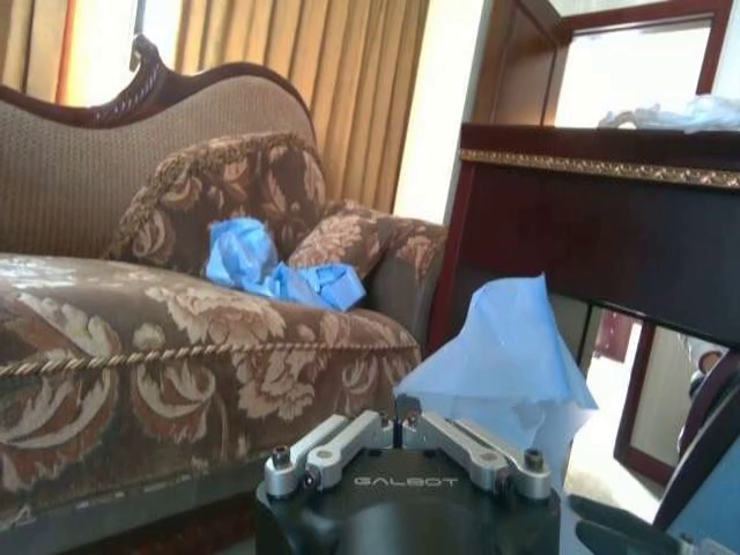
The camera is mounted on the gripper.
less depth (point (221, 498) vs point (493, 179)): point (493, 179)
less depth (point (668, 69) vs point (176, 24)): point (176, 24)
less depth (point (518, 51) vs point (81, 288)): point (81, 288)
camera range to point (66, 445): 20 inches
